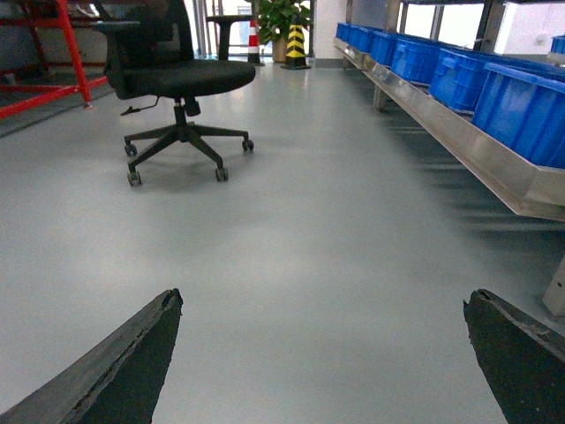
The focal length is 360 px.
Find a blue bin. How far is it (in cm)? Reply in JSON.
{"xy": [521, 105], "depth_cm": 80.9}
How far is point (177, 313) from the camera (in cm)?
10.2
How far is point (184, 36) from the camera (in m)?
1.679
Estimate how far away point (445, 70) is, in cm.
126.0
